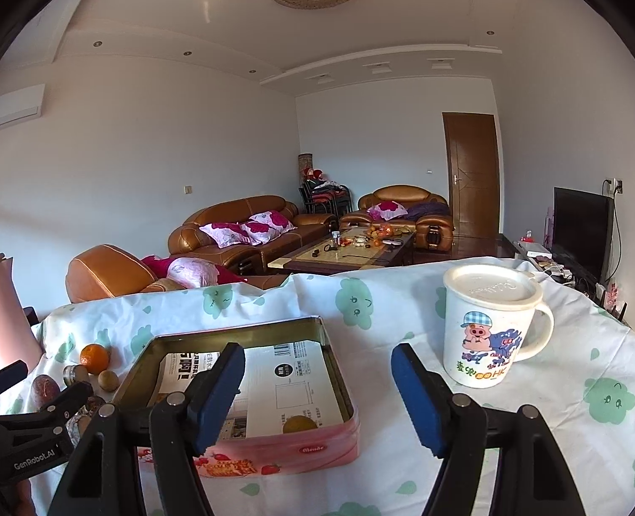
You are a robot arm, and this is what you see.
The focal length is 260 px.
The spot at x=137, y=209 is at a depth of 2102 millimeters.
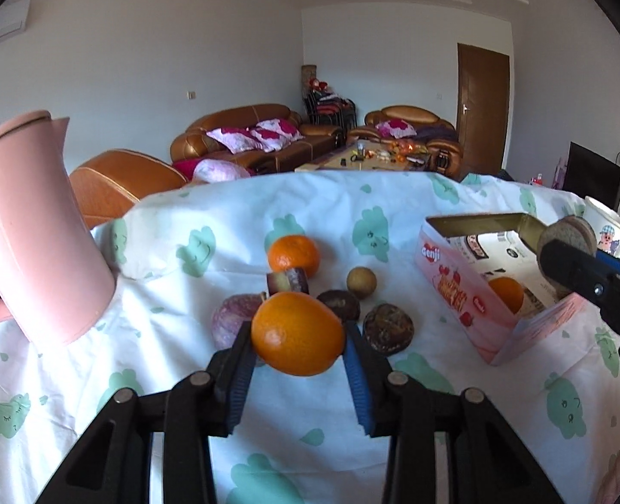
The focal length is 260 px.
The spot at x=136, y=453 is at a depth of 42 millimeters.
